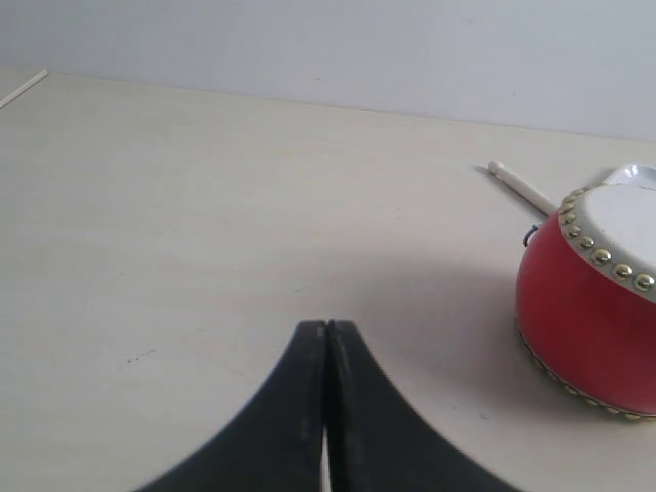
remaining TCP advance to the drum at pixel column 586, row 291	16 cm
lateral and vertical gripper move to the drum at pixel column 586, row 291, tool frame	right by 15 cm, down by 7 cm
